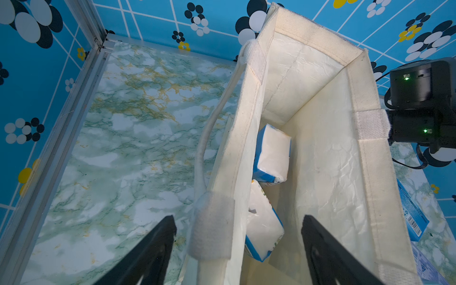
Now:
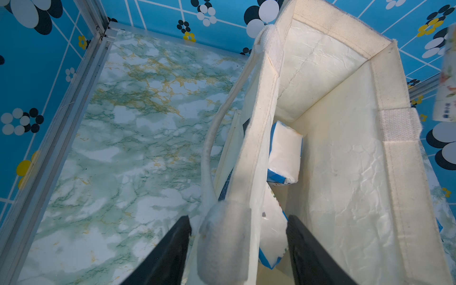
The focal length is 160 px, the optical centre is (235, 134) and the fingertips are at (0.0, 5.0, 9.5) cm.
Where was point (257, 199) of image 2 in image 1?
[242, 193]
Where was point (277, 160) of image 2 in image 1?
[267, 161]
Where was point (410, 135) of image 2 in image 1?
[380, 133]
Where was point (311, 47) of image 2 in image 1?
[294, 56]
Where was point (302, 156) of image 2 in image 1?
[291, 157]
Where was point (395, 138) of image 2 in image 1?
[368, 136]
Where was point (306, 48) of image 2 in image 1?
[289, 57]
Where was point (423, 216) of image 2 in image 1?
[392, 205]
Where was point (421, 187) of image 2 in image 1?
[390, 180]
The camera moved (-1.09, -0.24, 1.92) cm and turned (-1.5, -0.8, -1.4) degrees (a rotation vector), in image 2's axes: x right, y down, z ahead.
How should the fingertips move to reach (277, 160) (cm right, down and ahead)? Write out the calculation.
Same point in image 1: (267, 161)
Lens distortion: small
Without the rotation = (267, 161) rotated by (1.5, 0.8, 1.4) degrees = (269, 158)
Parallax in x = 269 - 277 = -8 px, too small to triangulate
Depth ~ 28.5 cm
Right of the camera ~ 7.6 cm
Down from the camera ~ 4.5 cm
From the fingertips = (right, down, depth) - fingertips = (7.6, 4.5, 28.5) - (0.0, 5.0, 9.5) = (7.6, -0.5, 19.0) cm
Between the fingers? no
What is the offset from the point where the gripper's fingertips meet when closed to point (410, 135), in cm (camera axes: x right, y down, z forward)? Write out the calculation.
Same point in image 1: (380, 133)
Lens distortion: small
Without the rotation = (380, 133) rotated by (1.5, 0.8, 1.4) degrees = (384, 132)
Parallax in x = 384 - 410 = -26 px
Pixels from centre = 384 - 235 = 149 px
Depth = (focal length * move right - pixels from centre * move ahead) / parallax = (160 * (-1.09) - 149 * 1.92) / (-26) = (-174.4 - 286.08) / (-26) = -460.48 / (-26) = 17.7 cm
Right of the camera = (x - centre x) * depth / focal length = (410 - 235) * 17.7 / 160 = 19.4 cm
Down from the camera = (y - centre y) * depth / focal length = (135 - 134) * 17.7 / 160 = 0.1 cm
From the fingertips = (right, down, depth) - fingertips = (19.4, 0.1, 17.7) - (0.0, 5.0, 9.5) = (19.4, -4.9, 8.2) cm
Between the fingers? no
